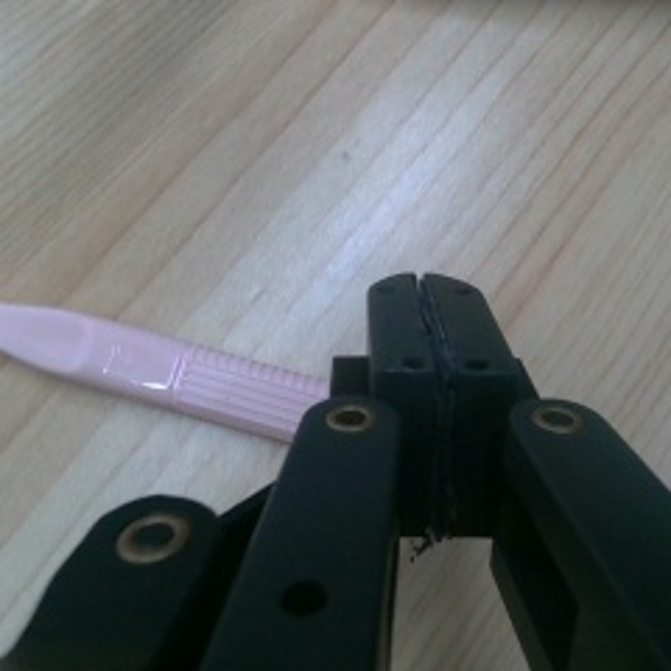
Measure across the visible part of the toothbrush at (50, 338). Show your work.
Real span ≈ 1.2 cm
Edge pixels: (42, 371), (58, 312)
Span in pixels = sqrt((58 - 42)^2 + (371 - 312)^2) = 61 px
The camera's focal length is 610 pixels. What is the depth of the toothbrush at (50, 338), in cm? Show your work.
Distance = focal length * real span / span in pixels = 610 * 1.2 / 61 = 12.0 cm
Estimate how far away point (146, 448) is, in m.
0.11
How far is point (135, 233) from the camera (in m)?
0.12
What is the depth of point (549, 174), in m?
0.13
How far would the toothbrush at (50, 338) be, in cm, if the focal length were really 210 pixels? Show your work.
Distance = focal length * real span / span in pixels = 210 * 1.2 / 61 = 4.1 cm
